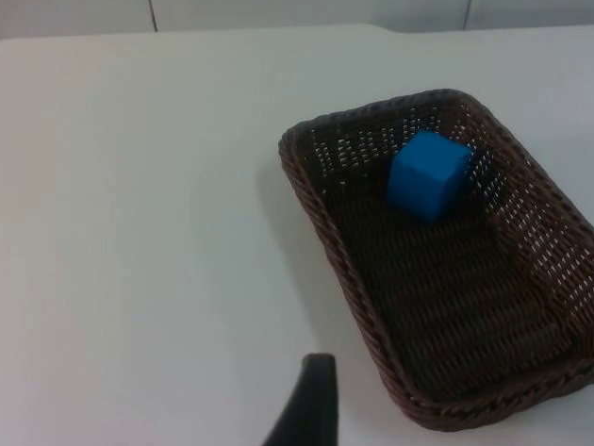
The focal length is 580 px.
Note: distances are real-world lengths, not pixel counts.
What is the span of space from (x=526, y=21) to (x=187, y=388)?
2.145ft

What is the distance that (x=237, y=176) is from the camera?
56.6cm

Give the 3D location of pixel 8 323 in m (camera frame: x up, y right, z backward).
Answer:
(-0.079, -0.225, -0.456)

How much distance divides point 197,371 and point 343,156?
0.773 ft

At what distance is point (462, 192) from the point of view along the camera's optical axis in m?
0.533

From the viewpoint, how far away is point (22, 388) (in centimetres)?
42.0

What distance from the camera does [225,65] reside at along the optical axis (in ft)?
2.271

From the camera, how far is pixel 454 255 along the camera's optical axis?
493 mm

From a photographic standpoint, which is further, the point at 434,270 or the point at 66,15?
the point at 66,15

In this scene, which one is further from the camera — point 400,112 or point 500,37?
point 500,37

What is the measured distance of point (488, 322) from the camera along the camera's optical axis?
1.473ft

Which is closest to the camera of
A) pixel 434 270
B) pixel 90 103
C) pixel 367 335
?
pixel 367 335

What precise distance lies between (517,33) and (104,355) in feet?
2.039

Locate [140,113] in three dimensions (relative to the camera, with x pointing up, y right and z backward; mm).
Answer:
(118, -168, -630)

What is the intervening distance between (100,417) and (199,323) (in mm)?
96

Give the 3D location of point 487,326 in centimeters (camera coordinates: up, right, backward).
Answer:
(-8.0, 14.8, -44.7)

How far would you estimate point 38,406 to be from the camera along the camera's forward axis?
41.1 centimetres

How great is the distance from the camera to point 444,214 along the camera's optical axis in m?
0.521

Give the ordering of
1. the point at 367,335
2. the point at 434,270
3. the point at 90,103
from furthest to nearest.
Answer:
1. the point at 90,103
2. the point at 434,270
3. the point at 367,335

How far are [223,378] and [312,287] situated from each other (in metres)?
0.105

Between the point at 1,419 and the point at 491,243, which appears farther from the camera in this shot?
the point at 491,243

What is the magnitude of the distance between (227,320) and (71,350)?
11.9 cm

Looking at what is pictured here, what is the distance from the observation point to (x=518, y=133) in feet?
2.004
